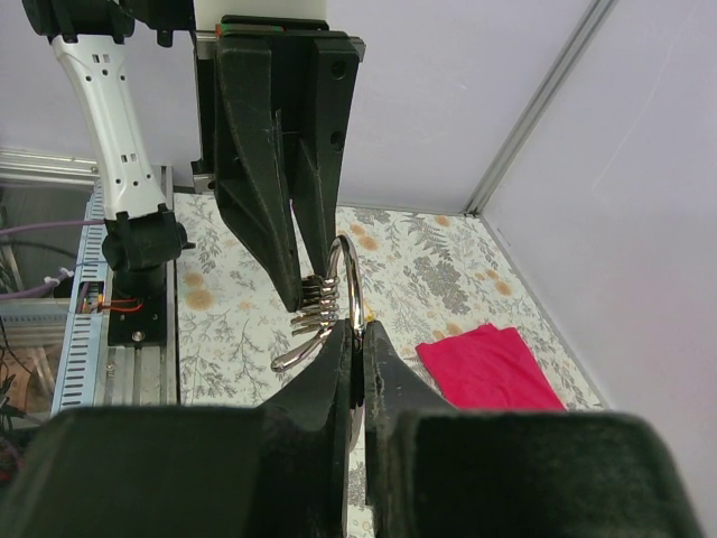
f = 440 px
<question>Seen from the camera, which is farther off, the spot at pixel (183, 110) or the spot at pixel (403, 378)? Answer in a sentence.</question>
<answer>The more distant is the spot at pixel (183, 110).</answer>
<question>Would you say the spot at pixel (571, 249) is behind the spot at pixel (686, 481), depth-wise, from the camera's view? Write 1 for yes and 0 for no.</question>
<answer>1</answer>
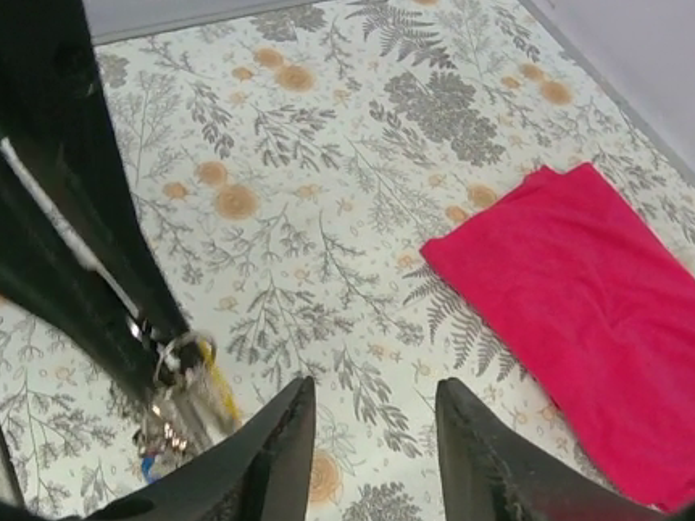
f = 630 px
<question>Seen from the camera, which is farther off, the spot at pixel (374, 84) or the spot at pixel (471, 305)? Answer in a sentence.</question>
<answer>The more distant is the spot at pixel (374, 84).</answer>
